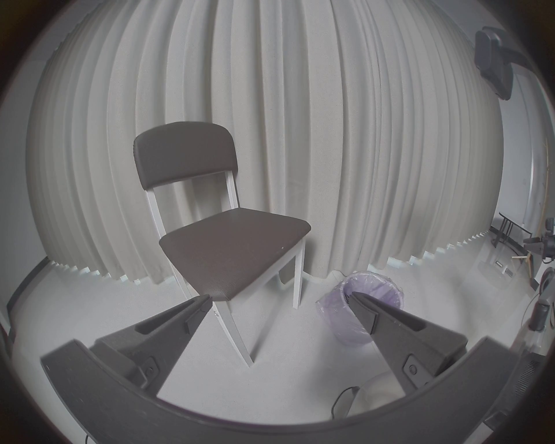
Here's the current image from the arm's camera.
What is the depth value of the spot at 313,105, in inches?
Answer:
20.7 in
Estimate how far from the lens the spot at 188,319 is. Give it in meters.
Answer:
0.062 m
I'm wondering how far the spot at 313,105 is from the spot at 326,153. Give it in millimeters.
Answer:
219 mm
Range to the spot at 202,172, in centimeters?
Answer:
50.5 cm
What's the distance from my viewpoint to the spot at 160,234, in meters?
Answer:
0.459 m
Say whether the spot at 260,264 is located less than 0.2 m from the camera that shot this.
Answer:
Nope
